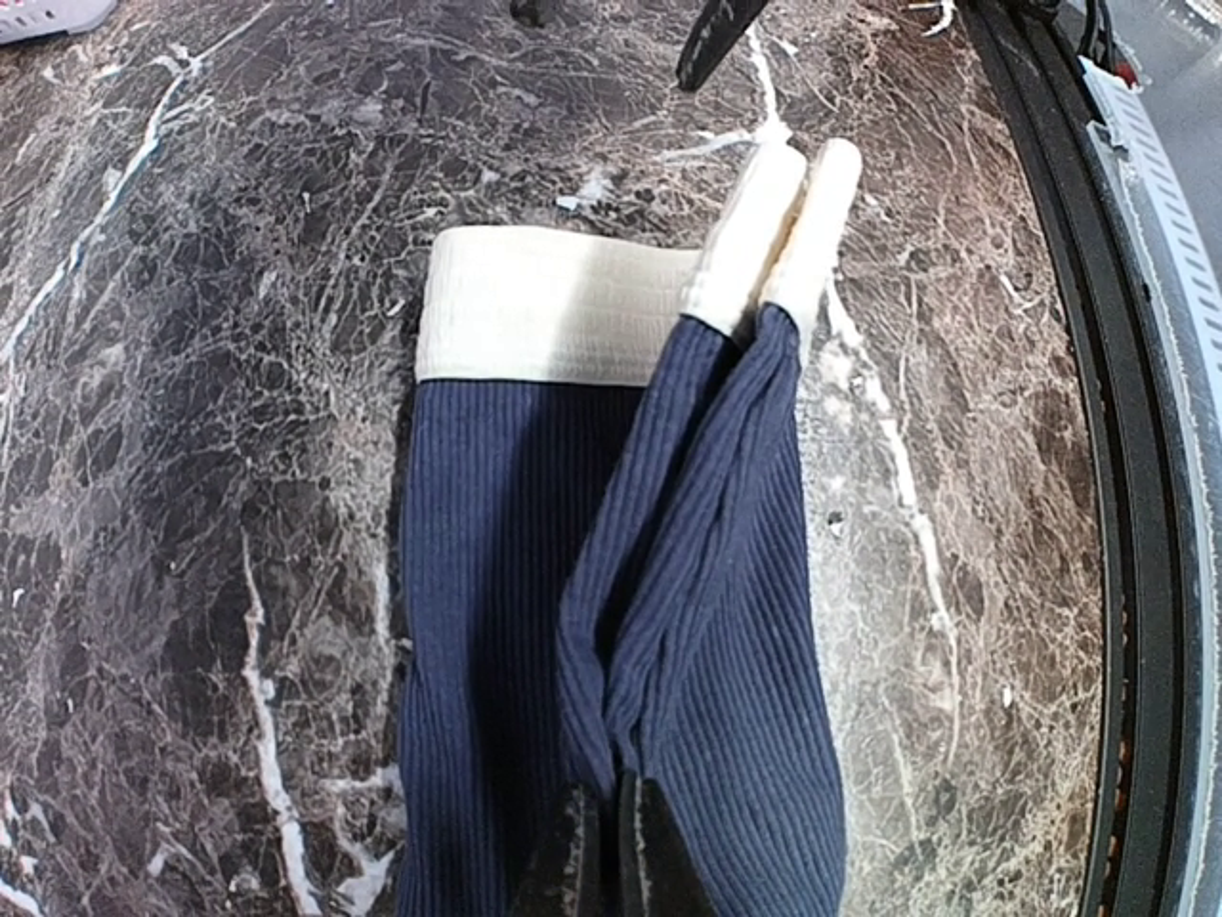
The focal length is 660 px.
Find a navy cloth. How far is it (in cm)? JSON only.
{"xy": [604, 539], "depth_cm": 10.1}
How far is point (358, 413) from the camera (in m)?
0.153
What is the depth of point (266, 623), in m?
0.137
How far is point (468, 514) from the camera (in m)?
0.136
